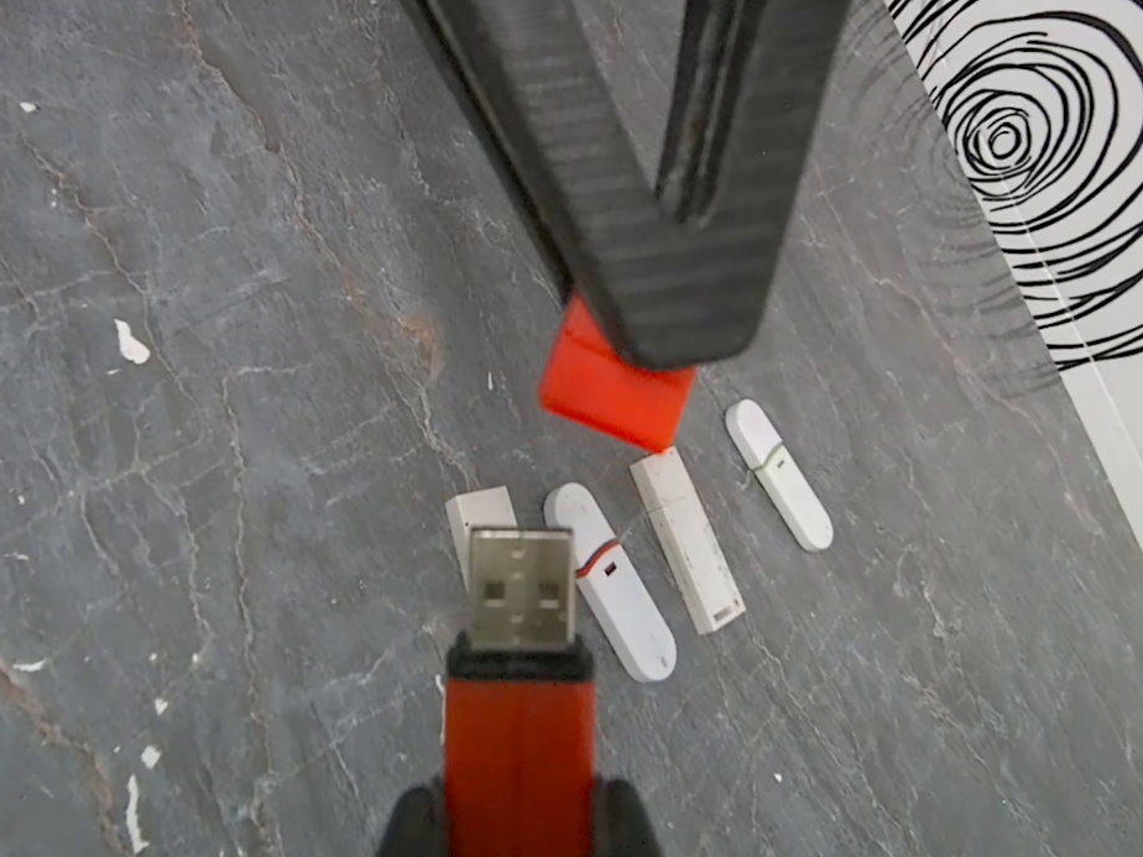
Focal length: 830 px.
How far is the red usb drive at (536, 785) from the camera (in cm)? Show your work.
Real size ~ 1.6 cm
Edges: (444, 785), (591, 785)
Size in the image = 591 - 444 = 147 px
Distance from the camera = focal length * real size / size in the image = 830 * 1.6 / 147 = 9.0 cm
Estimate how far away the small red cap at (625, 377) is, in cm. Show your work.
Real size ~ 1.7 cm
Edges: (553, 349), (685, 401)
Size in the image = sqrt((685 - 553)**2 + (401 - 349)**2) = 142 px
Distance from the camera = focal length * real size / size in the image = 830 * 1.7 / 142 = 9.9 cm
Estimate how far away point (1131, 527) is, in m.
0.50
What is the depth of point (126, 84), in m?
0.23
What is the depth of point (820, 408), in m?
0.35
